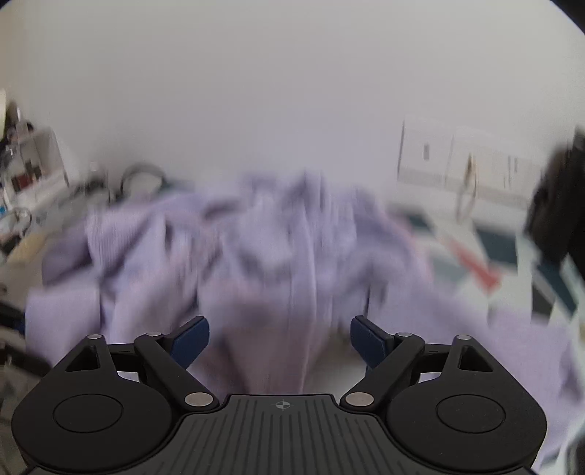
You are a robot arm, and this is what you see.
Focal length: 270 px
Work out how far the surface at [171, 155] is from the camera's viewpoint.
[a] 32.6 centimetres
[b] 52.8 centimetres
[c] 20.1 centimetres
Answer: b
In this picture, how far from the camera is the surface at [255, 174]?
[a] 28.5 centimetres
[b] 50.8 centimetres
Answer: b
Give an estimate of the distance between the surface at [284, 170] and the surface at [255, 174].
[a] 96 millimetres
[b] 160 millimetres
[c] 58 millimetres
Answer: c
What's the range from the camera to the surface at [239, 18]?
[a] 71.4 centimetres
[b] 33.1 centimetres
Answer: b
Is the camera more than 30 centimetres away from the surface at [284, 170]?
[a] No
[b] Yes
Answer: b
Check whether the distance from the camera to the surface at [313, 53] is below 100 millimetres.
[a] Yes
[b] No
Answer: b
